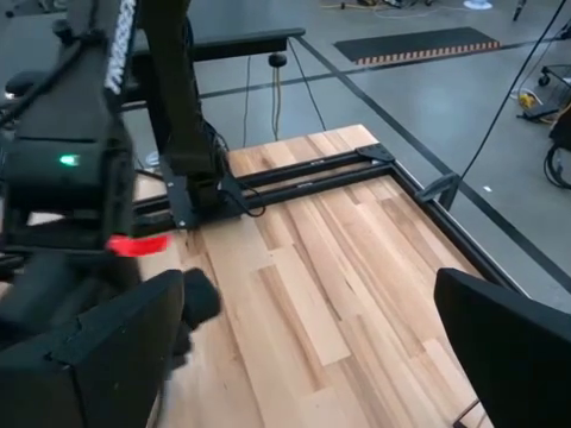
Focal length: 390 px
the red tag left-right offset from the fingertips - Left: 11 centimetres
the red tag ahead of fingertips along the gripper's pointing direction - 14 centimetres
